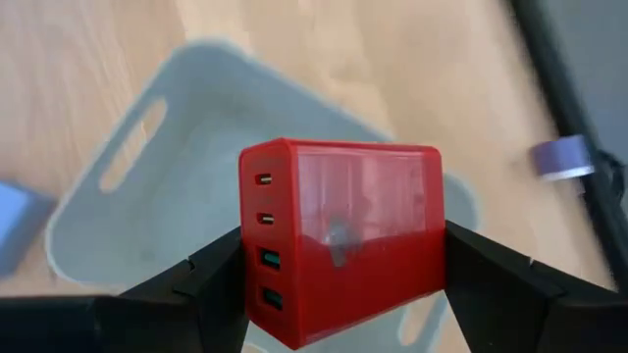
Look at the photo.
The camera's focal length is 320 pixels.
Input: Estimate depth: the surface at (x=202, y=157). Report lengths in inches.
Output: 9
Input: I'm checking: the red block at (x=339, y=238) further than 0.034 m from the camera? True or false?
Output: True
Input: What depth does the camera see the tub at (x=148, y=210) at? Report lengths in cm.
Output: 22
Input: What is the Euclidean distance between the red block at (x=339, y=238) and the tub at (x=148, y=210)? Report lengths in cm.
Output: 19
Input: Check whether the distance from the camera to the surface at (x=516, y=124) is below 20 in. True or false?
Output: True
